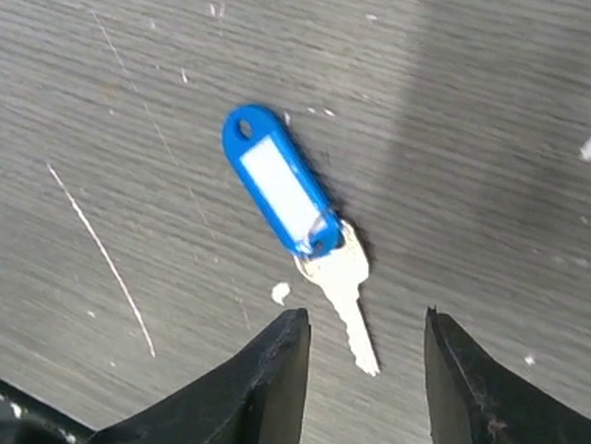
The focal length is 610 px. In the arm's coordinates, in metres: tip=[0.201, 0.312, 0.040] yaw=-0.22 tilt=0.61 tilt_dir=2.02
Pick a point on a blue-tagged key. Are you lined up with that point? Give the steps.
Blue-tagged key: pixel (280, 183)
Spot straight below the gripper: (406, 278)
Gap right in the picture ≈ -0.036 m
Gap up in the picture ≈ 0.026 m
Picture right, in the arm's axes = (cos(yaw), sin(yaw)) = (cos(-0.22), sin(-0.22)) = (0.976, -0.218)
Picture up, in the arm's axes = (-sin(yaw), cos(yaw)) = (0.218, 0.976)
Move = gap right * picture right + gap up * picture up = -0.036 * (0.976, -0.218) + 0.026 * (0.218, 0.976) = (-0.029, 0.033) m
Goal = tip + move = (0.201, 0.312) + (-0.029, 0.033) = (0.172, 0.345) m
Length of the move = sqrt((-0.029)^2 + 0.033^2) = 0.044 m
Lined up (within 0.02 m)? 0.044 >= 0.02, so no
